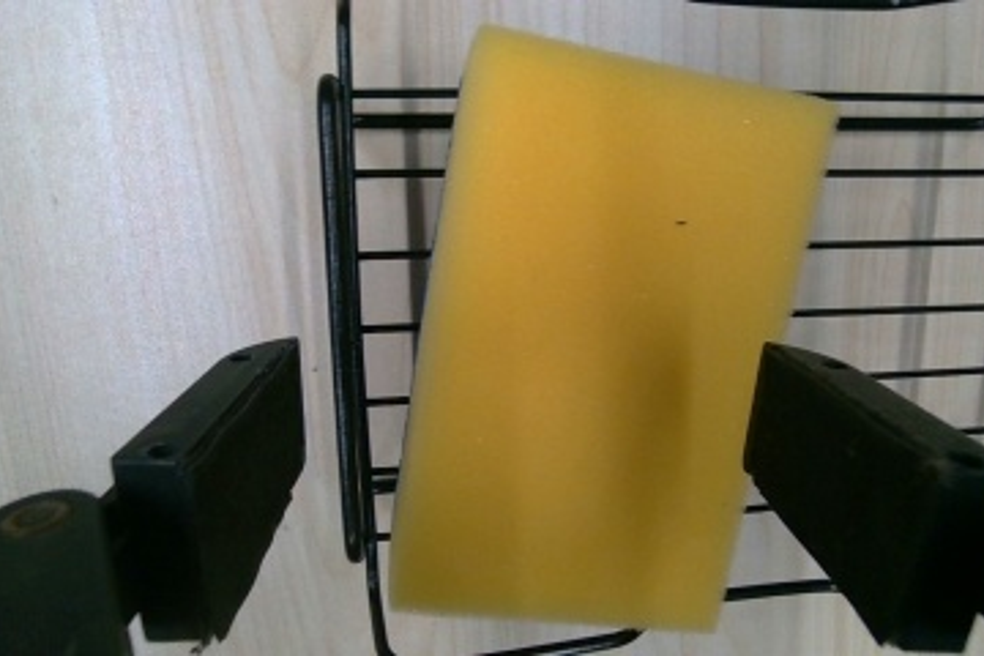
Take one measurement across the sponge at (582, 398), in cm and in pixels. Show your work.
True size ≈ 10.9 cm
Edge pixels: (534, 618), (657, 63)
Apparent size = √((657 - 534)² + (618 - 63)²) = 568 px
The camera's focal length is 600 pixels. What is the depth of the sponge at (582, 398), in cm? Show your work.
Depth = focal length × true size / apparent size = 600 × 10.9 / 568 = 11.5 cm
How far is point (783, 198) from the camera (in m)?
0.110
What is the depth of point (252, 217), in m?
0.165
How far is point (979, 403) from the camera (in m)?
0.203
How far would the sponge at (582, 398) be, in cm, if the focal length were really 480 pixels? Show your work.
Depth = focal length × true size / apparent size = 480 × 10.9 / 568 = 9.2 cm
